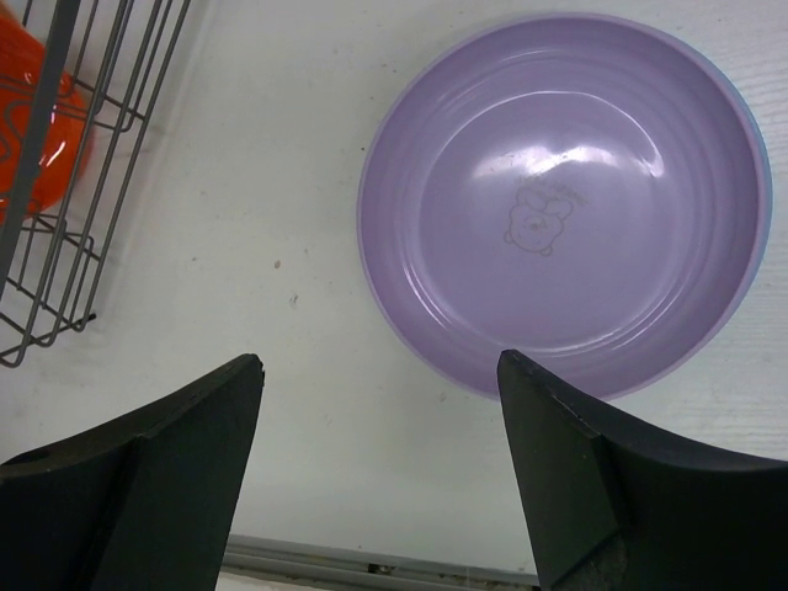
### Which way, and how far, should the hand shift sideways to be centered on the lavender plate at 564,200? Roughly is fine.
Right: 10 cm

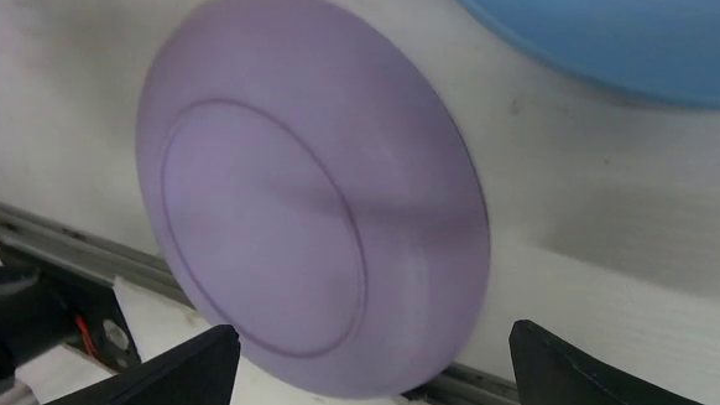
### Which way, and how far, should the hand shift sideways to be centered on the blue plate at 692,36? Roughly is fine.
Right: 8 cm

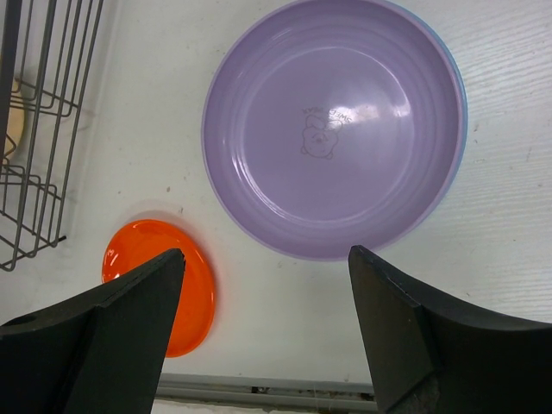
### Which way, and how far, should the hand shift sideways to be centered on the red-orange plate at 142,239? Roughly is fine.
Left: 14 cm

